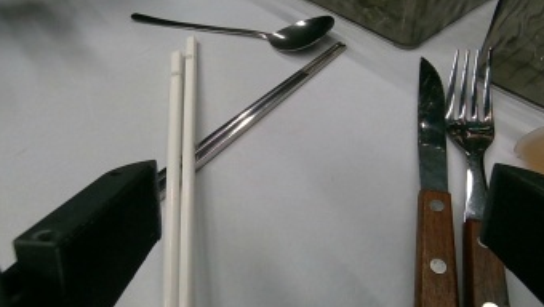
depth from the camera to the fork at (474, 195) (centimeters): 15.1
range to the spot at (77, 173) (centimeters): 19.7
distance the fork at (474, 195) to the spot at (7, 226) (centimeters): 22.6
